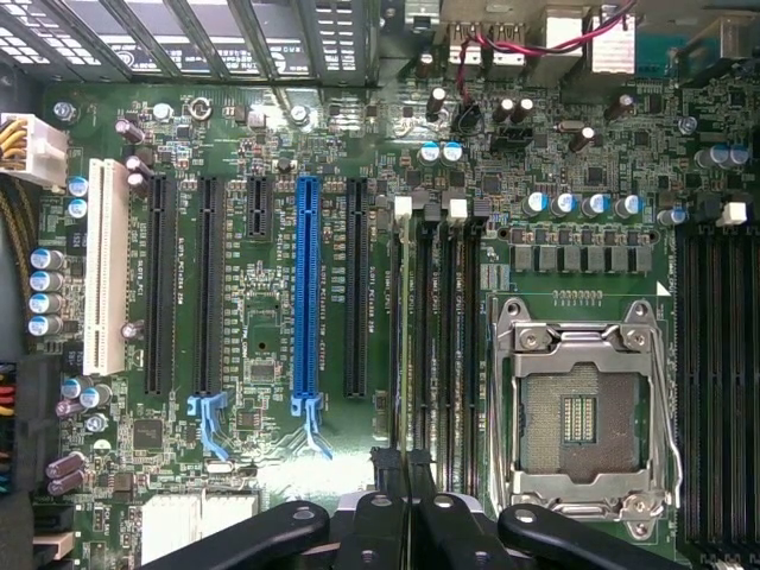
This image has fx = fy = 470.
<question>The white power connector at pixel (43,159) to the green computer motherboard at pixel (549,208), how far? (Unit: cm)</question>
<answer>The distance is about 20.7 cm.</answer>
